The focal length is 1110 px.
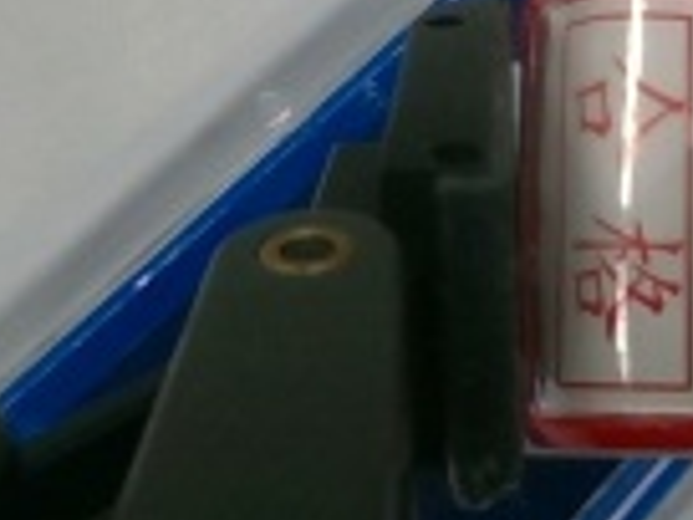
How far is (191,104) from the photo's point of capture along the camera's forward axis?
204 millimetres

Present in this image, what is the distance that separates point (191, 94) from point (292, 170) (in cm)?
3.4

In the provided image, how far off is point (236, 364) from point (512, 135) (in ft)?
0.11

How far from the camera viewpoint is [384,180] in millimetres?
87

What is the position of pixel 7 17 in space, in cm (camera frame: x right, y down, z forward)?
(-6.1, -4.5, 21.2)

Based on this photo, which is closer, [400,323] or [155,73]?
[400,323]

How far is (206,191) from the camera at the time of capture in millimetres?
199

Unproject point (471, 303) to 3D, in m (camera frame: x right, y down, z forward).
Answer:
(0.010, 0.003, 0.086)

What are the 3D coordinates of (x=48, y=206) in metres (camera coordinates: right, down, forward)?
(-0.050, -0.010, 0.202)

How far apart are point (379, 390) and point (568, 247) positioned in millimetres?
39

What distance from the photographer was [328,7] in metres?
0.21

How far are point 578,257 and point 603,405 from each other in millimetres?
14

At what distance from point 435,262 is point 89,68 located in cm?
13.7

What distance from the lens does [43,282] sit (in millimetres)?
198

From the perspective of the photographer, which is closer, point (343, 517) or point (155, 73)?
point (343, 517)

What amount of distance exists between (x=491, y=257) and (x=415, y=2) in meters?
0.13

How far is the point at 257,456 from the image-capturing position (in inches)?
2.51

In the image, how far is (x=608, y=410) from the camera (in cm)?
10.0

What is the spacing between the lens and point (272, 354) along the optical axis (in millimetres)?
72

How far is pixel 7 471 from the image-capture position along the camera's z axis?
0.07 m
